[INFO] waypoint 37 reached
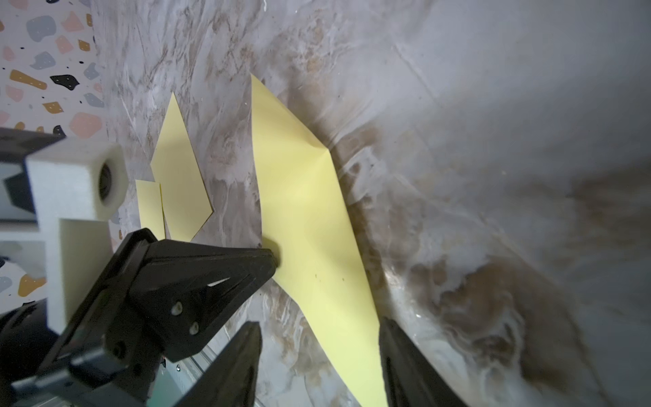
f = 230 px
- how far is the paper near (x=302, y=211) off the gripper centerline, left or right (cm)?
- Best guess: 1.3 centimetres to the left.
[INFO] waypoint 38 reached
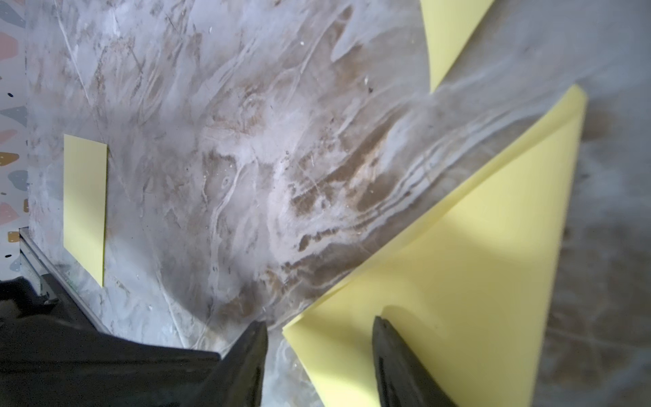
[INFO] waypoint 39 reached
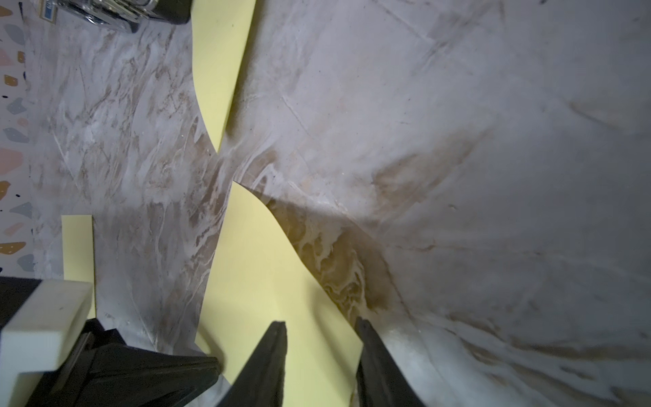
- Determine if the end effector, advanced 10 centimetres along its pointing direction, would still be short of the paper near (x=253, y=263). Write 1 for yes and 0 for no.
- 0
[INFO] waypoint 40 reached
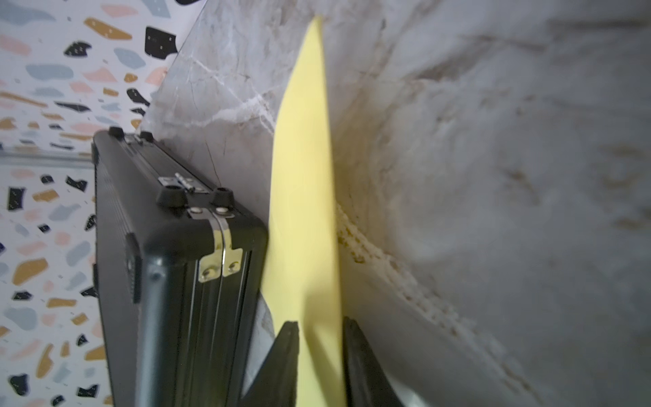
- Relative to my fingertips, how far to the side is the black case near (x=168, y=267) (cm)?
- Approximately 6.8 centimetres to the left.
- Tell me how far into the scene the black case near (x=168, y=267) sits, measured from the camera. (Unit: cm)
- It's 10.1 centimetres away.
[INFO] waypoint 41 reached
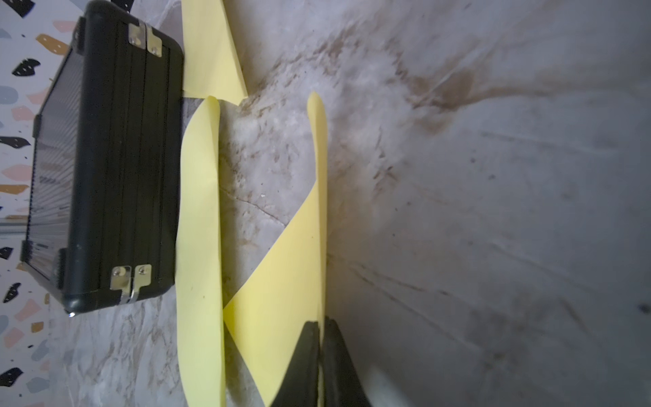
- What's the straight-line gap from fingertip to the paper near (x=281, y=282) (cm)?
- Something like 3.5 centimetres.
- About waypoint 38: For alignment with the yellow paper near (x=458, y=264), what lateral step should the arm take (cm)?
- 4.8 centimetres to the right, approximately.
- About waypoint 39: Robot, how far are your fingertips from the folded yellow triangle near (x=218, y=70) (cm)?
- Around 17.2 centimetres, I'd say.
